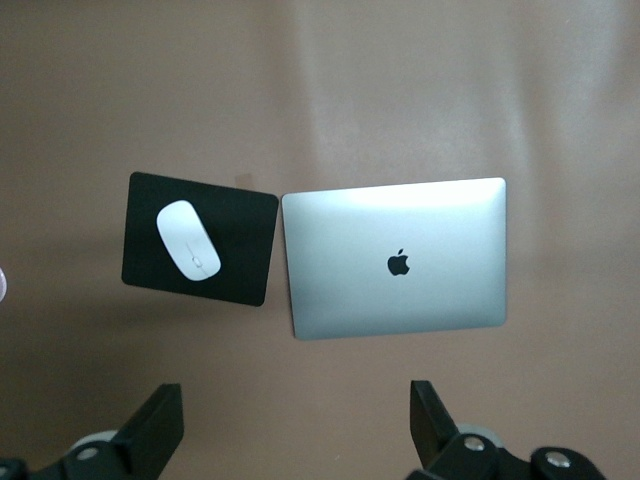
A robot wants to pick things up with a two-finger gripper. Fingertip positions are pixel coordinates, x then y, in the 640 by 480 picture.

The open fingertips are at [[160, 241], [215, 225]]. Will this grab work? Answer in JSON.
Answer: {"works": true}

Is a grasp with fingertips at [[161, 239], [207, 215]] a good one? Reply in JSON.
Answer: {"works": true}

